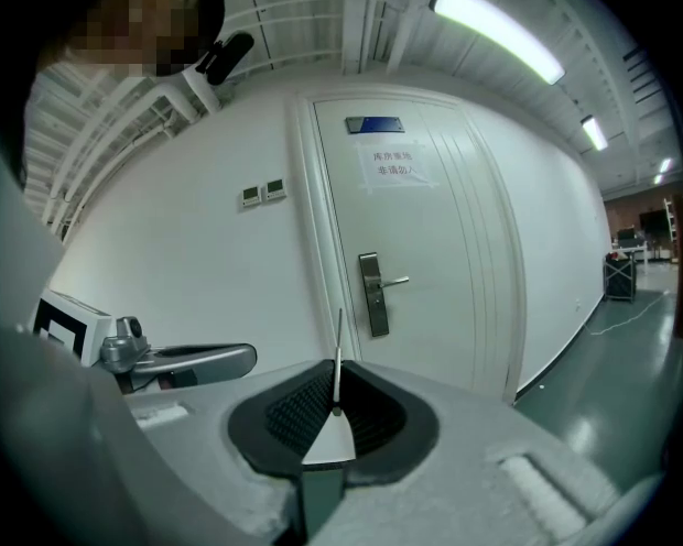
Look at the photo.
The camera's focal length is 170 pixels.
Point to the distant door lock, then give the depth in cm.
<372, 294>, 63 centimeters
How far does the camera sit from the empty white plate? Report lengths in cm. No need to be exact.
The camera can't see the empty white plate from here.
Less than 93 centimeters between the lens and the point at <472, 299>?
yes
